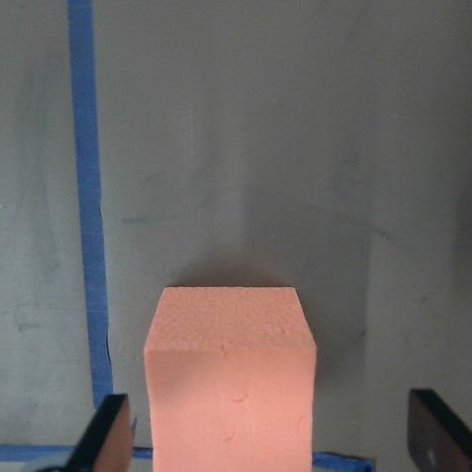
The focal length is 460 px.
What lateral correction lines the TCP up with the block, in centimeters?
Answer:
1.2 cm left.
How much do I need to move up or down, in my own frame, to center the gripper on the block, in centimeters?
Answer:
1.1 cm up.
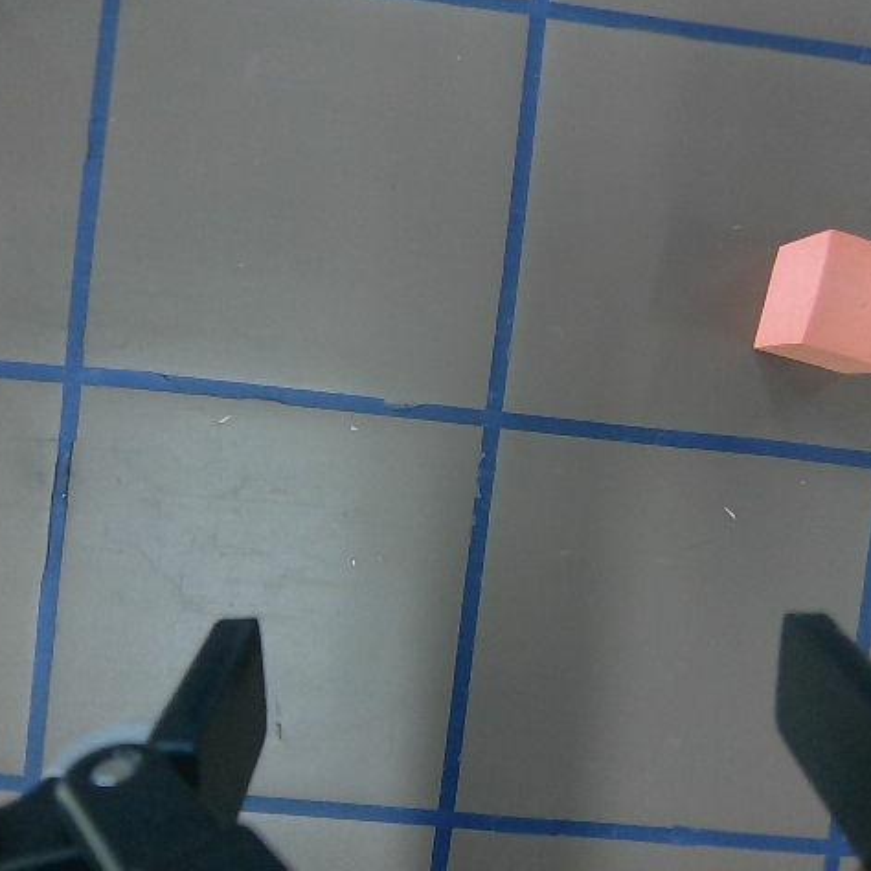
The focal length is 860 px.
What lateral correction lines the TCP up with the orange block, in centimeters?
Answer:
18.0 cm right.
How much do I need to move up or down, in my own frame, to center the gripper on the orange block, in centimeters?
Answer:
4.3 cm up.
